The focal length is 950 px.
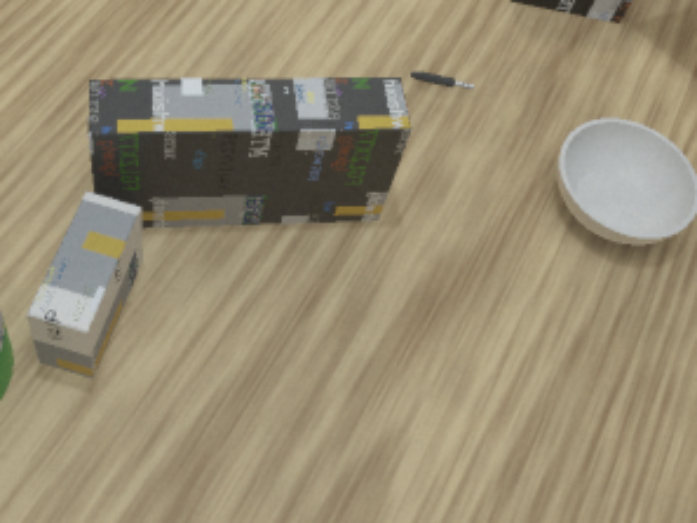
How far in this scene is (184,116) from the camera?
0.484 m

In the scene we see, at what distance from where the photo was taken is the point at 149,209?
1.777ft

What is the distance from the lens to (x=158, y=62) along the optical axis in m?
0.621

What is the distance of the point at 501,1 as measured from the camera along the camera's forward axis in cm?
70.1

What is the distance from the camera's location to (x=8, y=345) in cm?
48.8

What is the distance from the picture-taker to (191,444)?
505mm

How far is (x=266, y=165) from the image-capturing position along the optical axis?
517mm
